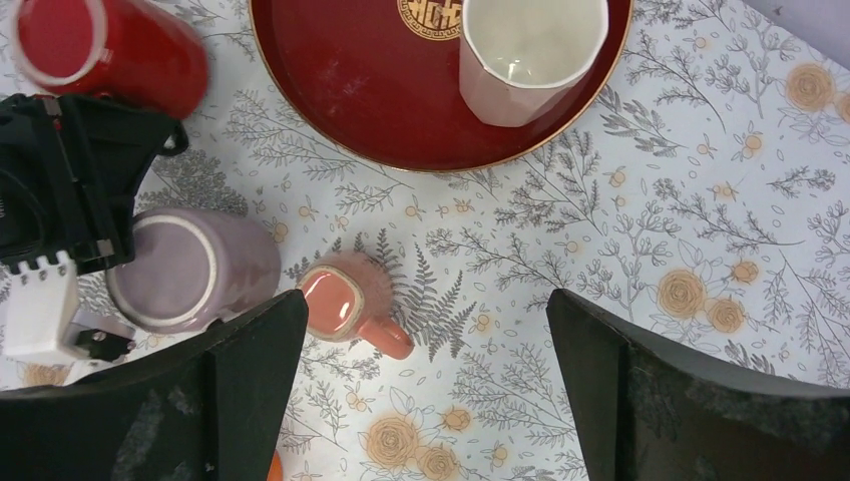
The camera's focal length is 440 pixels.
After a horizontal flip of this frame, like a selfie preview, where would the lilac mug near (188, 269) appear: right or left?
right
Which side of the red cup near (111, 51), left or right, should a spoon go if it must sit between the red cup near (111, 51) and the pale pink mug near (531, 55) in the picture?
right
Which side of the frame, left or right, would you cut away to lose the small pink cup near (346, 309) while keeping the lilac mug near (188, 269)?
right
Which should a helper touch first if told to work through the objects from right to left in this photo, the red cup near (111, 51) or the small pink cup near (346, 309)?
the small pink cup
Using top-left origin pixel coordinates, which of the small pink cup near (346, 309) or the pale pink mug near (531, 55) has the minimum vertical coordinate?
the pale pink mug
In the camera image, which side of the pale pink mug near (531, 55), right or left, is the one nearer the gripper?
left
